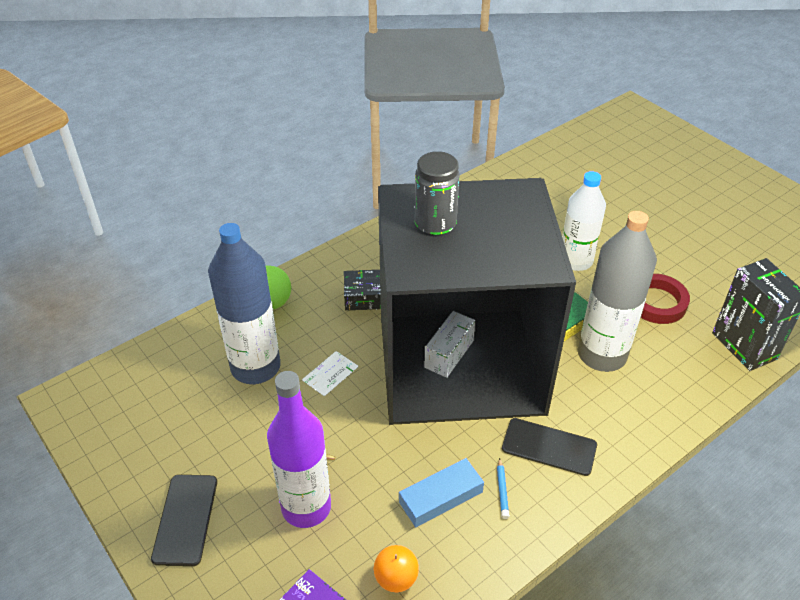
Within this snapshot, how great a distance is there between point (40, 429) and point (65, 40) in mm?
2893

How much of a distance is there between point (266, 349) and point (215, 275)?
0.580 feet

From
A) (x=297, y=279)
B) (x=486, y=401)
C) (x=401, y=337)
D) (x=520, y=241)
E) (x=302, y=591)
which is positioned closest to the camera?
(x=302, y=591)

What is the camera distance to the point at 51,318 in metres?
2.556

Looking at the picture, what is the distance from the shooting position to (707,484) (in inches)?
84.57

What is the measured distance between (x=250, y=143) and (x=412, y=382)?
200.6 centimetres

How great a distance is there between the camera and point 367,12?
3896 millimetres

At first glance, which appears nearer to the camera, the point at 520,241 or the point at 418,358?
the point at 520,241

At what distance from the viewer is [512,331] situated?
150.7cm

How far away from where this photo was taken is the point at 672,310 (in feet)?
4.985

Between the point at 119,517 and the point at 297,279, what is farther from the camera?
the point at 297,279

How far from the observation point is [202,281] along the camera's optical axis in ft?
8.755

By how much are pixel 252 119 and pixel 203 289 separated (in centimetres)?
95.1

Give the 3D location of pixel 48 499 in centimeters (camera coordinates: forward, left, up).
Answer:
(211.8, 88.9, -50.5)

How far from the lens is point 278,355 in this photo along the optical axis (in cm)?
143.9

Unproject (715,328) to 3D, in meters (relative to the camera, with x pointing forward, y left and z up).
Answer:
(1.499, -0.565, -0.051)

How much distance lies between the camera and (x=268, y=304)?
1.338m

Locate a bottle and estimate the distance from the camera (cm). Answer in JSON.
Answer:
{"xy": [617, 296], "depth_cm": 132.1}
